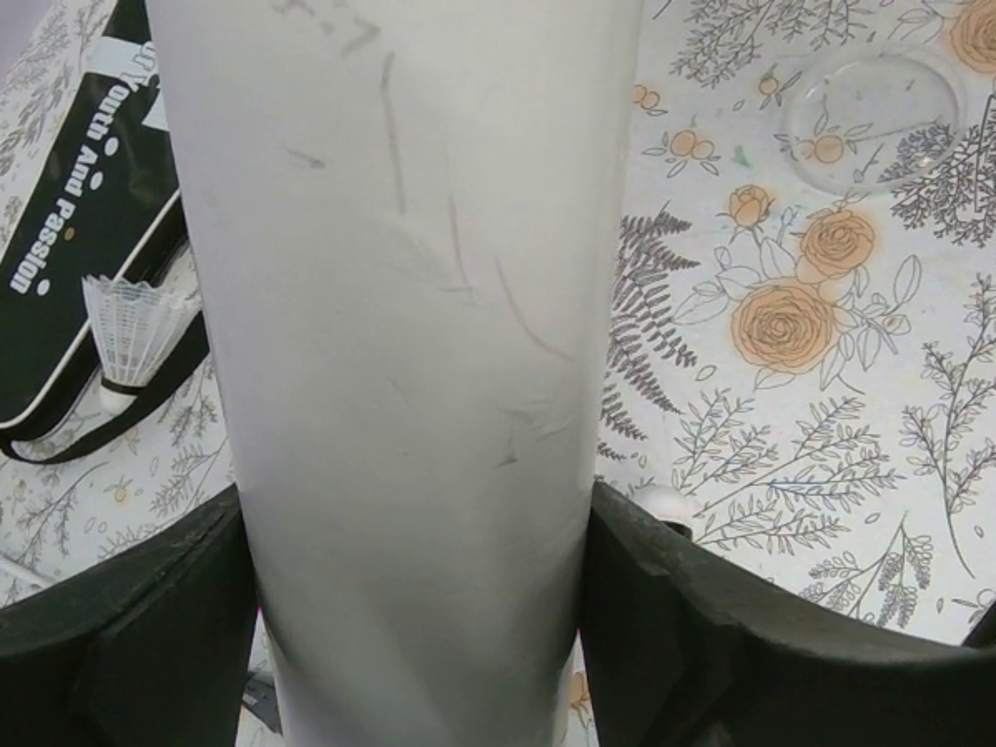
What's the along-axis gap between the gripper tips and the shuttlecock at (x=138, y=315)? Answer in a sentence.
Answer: I'd say 0.229 m.
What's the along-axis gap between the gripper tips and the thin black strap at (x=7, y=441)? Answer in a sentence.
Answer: I'd say 0.191 m.
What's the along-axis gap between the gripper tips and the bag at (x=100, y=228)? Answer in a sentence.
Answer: I'd say 0.295 m.
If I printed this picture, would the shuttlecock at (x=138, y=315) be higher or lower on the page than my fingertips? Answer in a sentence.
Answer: The shuttlecock at (x=138, y=315) is higher in the picture.
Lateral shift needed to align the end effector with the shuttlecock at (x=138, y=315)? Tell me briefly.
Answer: 0.175 m left.
